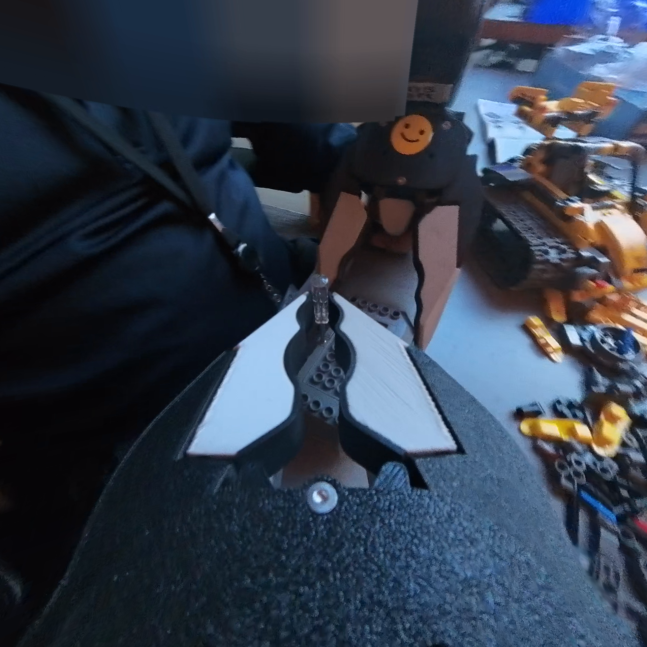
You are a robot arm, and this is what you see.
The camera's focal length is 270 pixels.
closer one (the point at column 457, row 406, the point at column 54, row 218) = point at column 457, row 406
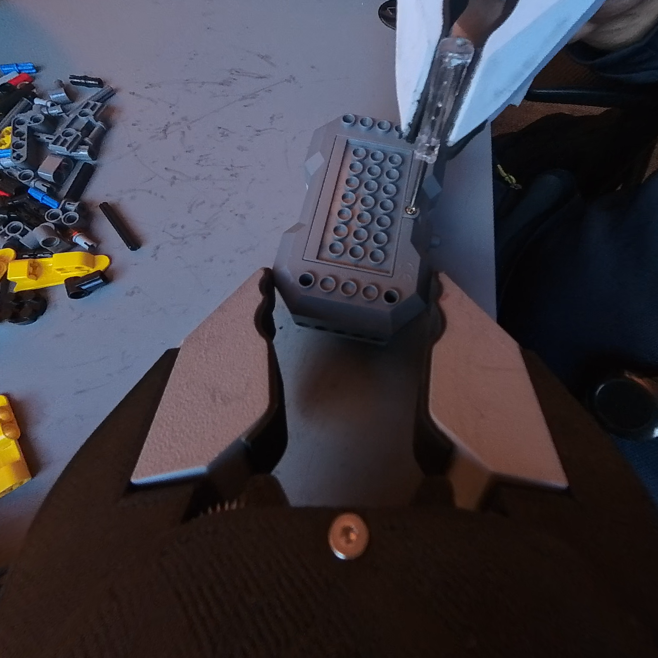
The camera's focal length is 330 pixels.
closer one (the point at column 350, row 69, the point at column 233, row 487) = point at column 233, row 487
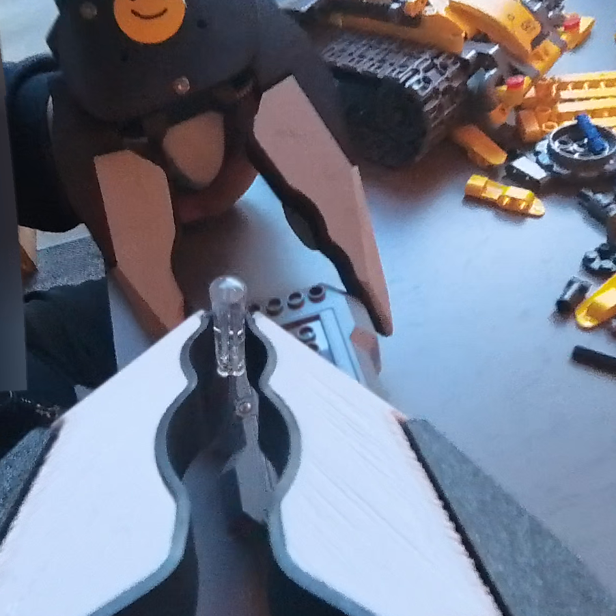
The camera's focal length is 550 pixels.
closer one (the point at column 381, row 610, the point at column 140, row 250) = point at column 381, row 610
